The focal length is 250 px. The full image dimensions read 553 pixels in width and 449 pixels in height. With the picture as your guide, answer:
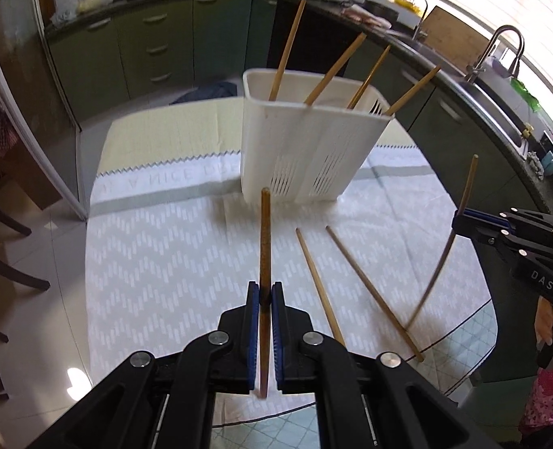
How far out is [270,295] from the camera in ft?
0.40

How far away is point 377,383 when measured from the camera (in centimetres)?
5.9

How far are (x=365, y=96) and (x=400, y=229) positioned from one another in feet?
0.66

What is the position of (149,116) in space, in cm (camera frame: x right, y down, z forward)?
(-22.6, -19.7, 37.8)

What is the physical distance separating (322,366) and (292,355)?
0.036ft

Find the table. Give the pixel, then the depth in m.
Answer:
(464, 340), 0.271 m

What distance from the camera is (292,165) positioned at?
0.844ft

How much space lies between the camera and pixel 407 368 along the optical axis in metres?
0.06

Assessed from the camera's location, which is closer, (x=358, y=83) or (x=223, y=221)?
(x=358, y=83)

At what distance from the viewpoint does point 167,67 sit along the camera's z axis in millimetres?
1281

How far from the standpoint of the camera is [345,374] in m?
0.06

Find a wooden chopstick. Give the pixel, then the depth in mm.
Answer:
[265, 239], 134 mm

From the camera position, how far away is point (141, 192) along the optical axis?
0.986 feet

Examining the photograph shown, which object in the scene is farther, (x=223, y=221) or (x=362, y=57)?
(x=362, y=57)

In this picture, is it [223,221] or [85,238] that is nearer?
[223,221]

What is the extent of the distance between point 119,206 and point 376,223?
35.8cm

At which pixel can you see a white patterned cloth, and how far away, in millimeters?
(169,263), 264 millimeters

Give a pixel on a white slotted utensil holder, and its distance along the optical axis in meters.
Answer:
(306, 150), 0.238 meters

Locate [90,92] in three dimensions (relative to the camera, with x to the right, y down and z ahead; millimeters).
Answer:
(-1148, -843, 1066)

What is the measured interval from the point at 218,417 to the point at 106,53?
1.67m

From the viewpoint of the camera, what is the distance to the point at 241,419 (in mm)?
196
